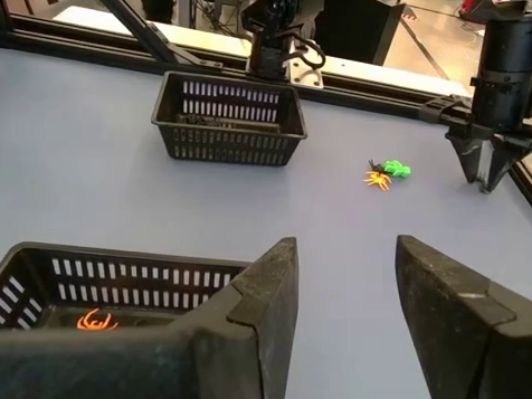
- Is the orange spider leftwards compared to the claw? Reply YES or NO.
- NO
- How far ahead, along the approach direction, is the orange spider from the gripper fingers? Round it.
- About 13 inches
